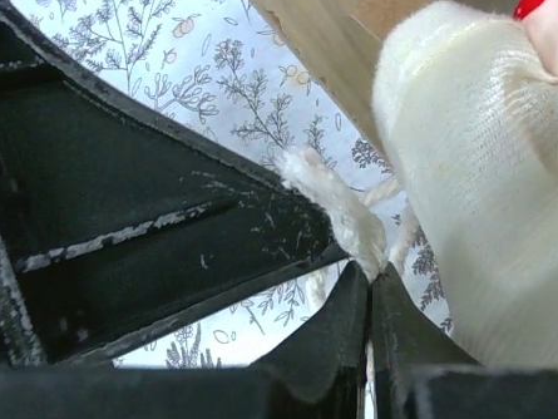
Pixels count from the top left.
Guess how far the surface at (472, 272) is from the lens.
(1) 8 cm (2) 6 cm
1
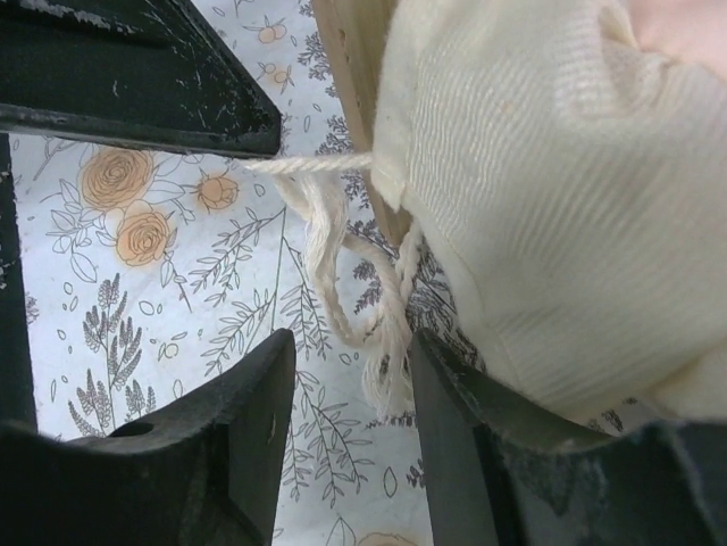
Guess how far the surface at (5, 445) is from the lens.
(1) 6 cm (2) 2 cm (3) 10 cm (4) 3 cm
4
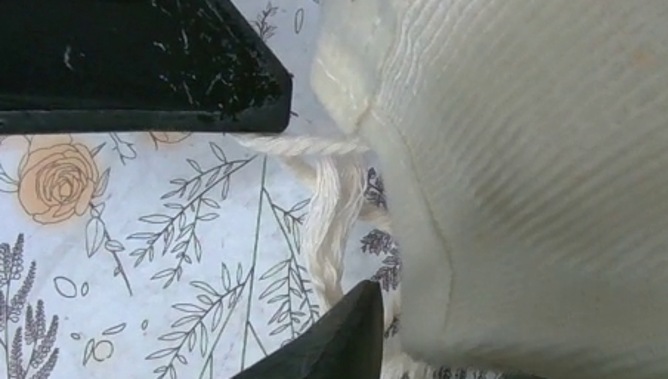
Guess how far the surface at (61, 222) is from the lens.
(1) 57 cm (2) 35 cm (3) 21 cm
3
